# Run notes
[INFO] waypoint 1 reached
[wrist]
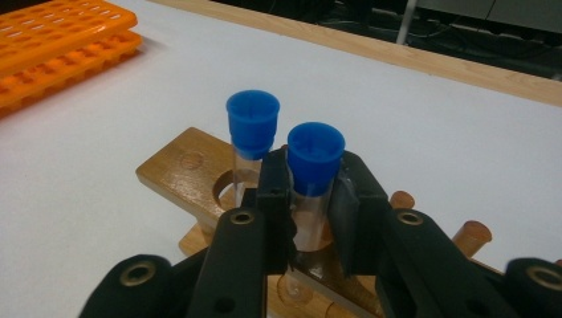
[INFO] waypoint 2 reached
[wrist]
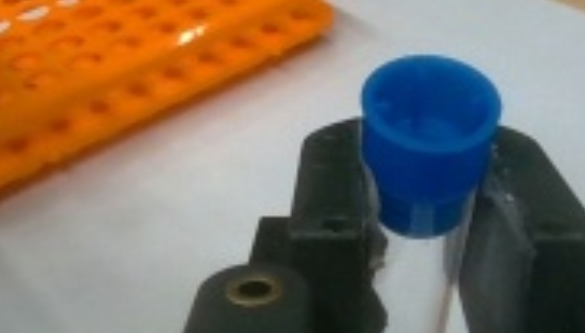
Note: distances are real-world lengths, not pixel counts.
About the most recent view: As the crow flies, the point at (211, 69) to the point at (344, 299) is 0.326 m.
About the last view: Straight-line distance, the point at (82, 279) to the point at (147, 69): 0.109 m.
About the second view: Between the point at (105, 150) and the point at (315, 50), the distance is 0.140 m.
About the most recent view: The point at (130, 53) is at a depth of 0.363 m.
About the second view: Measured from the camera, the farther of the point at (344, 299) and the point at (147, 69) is the point at (147, 69).
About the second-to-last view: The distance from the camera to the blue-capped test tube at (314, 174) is 0.079 m.
